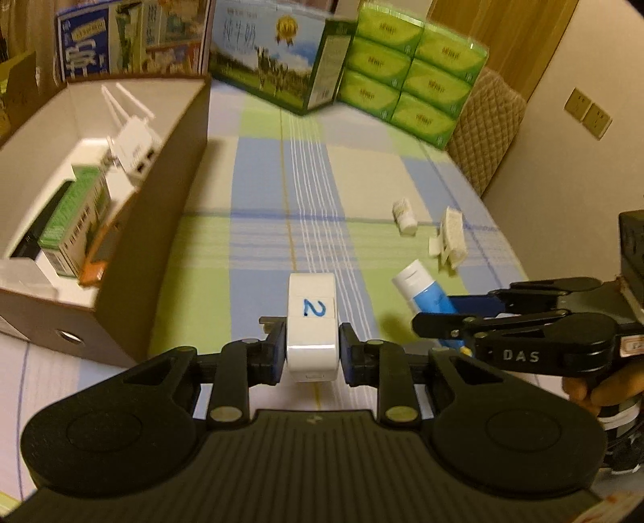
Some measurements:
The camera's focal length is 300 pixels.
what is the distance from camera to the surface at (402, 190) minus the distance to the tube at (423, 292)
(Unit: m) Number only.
0.244

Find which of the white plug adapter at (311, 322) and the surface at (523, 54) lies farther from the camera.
surface at (523, 54)

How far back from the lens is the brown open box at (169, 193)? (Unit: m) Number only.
0.263

